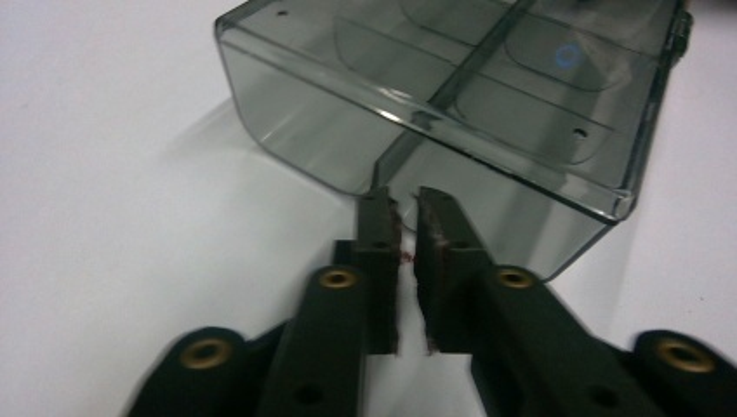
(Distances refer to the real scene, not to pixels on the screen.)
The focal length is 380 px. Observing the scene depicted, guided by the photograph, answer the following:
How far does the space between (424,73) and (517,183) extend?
0.109 meters

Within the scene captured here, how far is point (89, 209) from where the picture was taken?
0.417 feet

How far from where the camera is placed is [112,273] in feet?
0.375

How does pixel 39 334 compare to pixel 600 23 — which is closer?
pixel 39 334

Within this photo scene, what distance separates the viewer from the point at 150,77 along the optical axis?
0.558 feet

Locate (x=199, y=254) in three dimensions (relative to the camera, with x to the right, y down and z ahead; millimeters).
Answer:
(-54, 15, 120)

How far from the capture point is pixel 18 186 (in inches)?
5.14

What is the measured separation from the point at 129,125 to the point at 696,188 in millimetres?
231

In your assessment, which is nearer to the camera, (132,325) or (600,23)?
(132,325)

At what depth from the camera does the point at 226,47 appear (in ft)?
0.370

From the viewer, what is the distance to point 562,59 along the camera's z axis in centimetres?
19.3

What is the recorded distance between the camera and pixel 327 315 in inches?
2.41

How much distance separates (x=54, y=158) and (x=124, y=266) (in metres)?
0.060

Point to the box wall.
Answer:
[452,112]

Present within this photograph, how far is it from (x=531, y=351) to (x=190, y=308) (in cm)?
9.4

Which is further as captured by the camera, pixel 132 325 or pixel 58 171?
pixel 58 171

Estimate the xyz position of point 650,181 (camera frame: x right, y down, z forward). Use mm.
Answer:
(116, -11, 152)

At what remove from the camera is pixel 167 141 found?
148 mm
